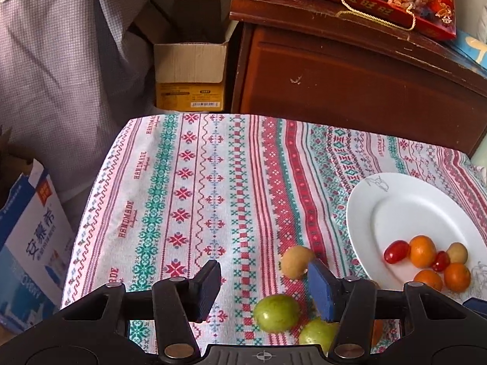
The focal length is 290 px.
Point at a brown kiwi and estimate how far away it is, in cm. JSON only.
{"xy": [296, 261], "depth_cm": 22.9}
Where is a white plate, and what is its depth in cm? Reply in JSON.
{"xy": [412, 208], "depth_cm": 32.7}
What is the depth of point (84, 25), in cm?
29.9
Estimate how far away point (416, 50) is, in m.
0.308
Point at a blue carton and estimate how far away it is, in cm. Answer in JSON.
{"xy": [23, 239], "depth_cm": 32.1}
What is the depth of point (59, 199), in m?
0.462
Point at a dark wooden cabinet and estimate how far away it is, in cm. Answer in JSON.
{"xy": [362, 83], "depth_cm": 36.1}
